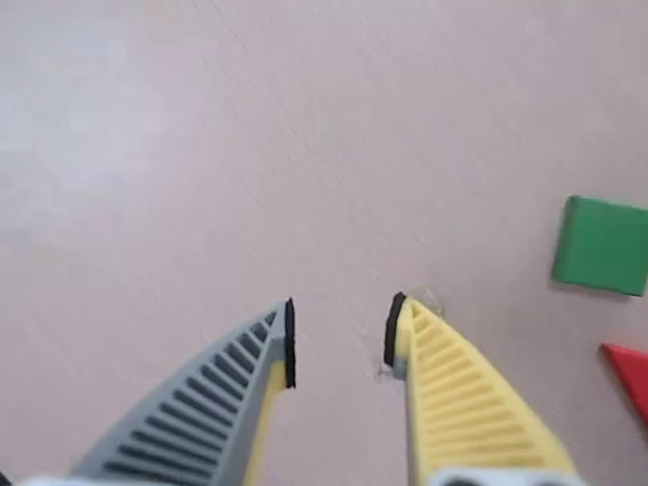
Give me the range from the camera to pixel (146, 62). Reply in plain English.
0.207 metres from the camera.
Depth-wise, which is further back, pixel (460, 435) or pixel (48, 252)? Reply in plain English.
Pixel (48, 252) sits farther back.
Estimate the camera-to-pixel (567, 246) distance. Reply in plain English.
0.214 metres, roughly.
